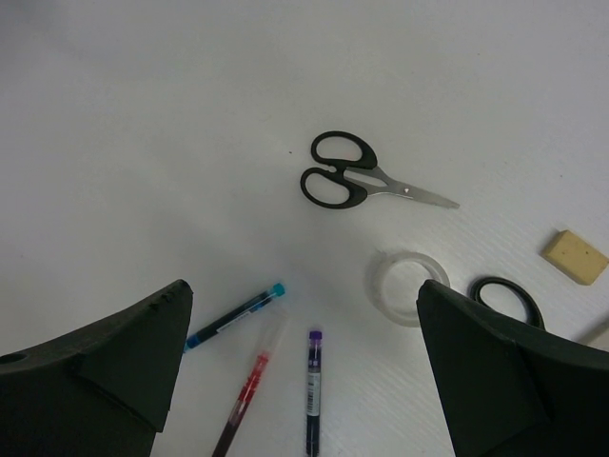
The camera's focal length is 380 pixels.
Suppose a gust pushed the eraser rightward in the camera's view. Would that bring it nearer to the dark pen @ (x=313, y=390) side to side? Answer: no
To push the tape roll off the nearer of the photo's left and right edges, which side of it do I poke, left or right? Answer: left
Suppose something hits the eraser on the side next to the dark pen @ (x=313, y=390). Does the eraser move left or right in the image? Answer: right
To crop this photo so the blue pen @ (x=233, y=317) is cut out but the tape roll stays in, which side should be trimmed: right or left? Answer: left
